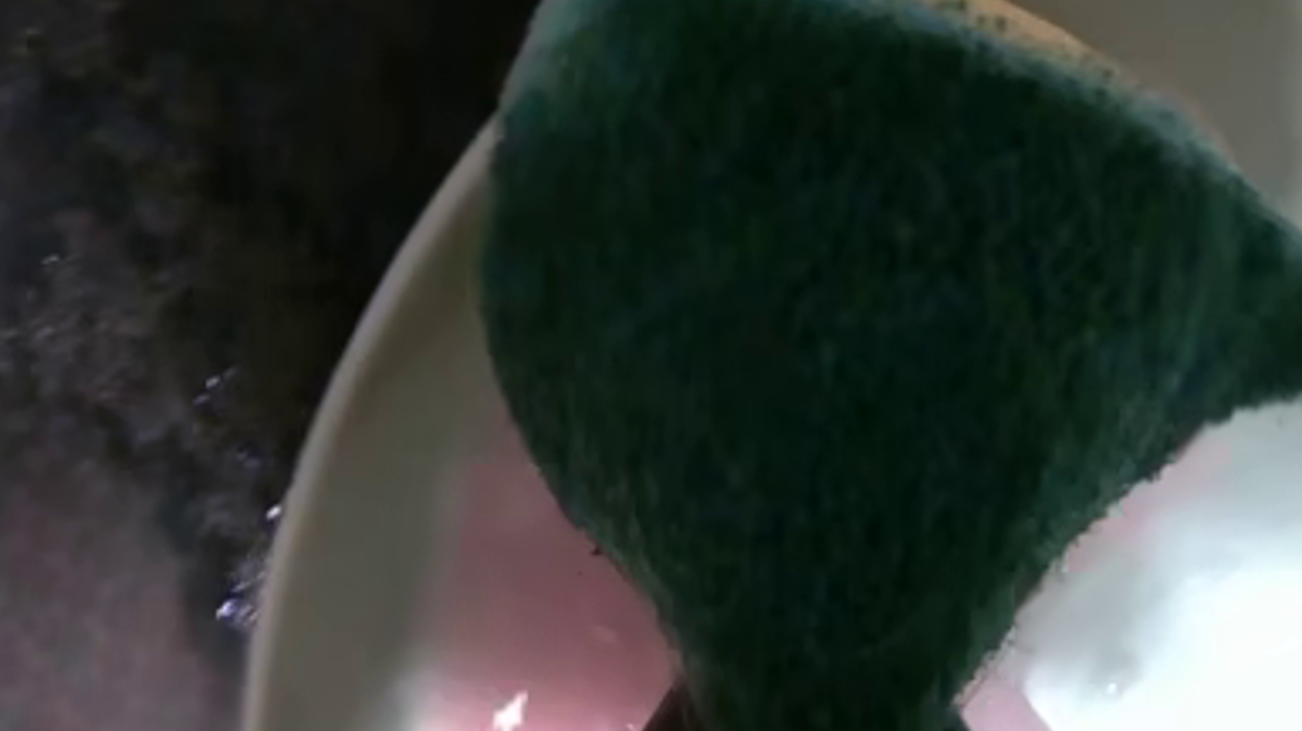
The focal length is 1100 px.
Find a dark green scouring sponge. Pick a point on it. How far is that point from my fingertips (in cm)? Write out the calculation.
Where the fingertips would meet: at (793, 704), depth ≈ 9.5 cm
Dark green scouring sponge: at (901, 282), depth ≈ 6.6 cm
Ahead = object depth - fingertip depth = 6.6 - 9.5 = -2.9 cm
Right of the fingertips ≈ 0.7 cm
Down from the fingertips ≈ -3.6 cm
Total distance = sqrt(ahead^2 + right^2 + down^2) = sqrt((-2.9)^2 + 0.7^2 + (-3.6)^2) = 4.7 cm
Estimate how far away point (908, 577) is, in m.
0.067
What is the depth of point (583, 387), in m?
0.068
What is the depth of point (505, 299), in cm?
7.0
